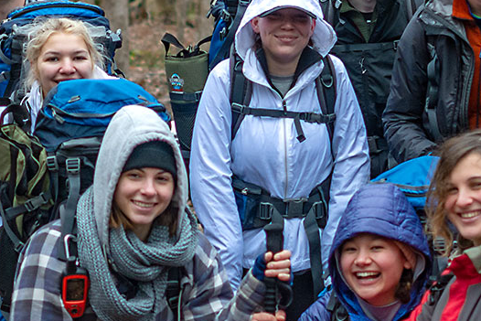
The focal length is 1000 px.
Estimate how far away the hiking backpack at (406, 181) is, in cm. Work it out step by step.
Edges: (371, 180), (430, 180)
Real size ~ 22.0 cm
Size in the image = 430 - 371 = 59 px
Distance = focal length * real size / size in the image = 1000 * 22.0 / 59 = 372.9 cm
